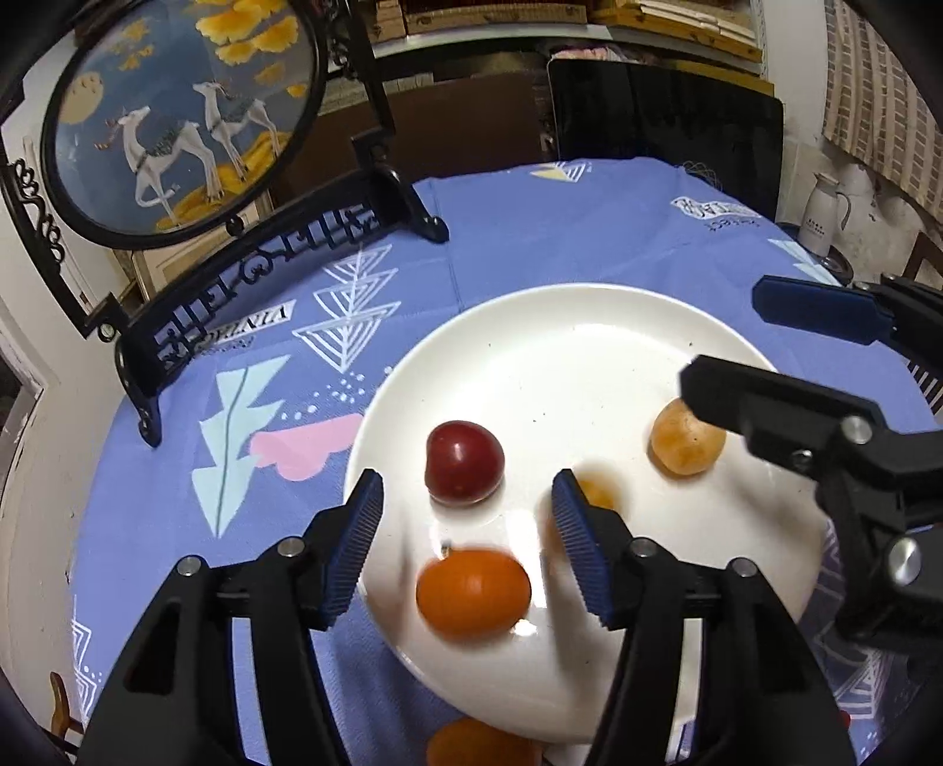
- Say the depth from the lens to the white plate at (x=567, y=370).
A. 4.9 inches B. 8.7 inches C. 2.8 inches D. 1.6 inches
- B
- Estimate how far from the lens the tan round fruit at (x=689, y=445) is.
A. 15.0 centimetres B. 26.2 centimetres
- A
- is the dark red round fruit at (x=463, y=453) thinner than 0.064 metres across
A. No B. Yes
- B
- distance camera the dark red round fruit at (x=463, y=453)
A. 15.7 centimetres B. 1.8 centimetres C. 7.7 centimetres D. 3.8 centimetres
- A
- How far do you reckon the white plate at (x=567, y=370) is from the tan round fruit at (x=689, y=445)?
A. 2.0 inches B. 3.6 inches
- B
